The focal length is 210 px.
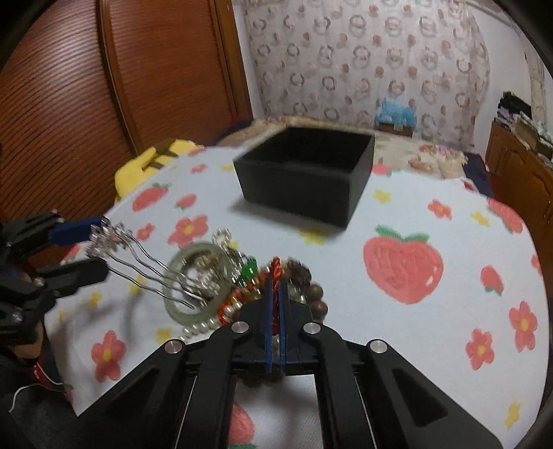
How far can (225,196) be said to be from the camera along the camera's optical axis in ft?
0.907

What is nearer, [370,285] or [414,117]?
[370,285]

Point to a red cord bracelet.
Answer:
(275, 266)

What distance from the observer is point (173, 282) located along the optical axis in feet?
0.601

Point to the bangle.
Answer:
[172, 293]

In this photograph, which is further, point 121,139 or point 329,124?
point 329,124

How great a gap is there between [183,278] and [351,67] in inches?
81.74

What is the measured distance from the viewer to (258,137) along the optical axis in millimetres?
1097

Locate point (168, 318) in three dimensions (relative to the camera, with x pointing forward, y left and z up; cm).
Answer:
(15.7, 9.3, -7.4)

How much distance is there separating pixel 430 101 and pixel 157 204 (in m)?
2.100

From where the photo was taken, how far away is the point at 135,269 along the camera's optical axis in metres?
0.201

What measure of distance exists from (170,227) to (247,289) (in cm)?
15.7

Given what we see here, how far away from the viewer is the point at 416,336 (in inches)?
4.53

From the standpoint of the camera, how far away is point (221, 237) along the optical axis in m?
0.220

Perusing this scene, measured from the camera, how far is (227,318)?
14.0 cm

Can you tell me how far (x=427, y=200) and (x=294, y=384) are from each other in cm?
24.4

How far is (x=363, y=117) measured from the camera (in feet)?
5.511

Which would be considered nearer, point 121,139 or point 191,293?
point 191,293

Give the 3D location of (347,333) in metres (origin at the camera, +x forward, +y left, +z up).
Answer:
(0.131, -0.050, -0.070)
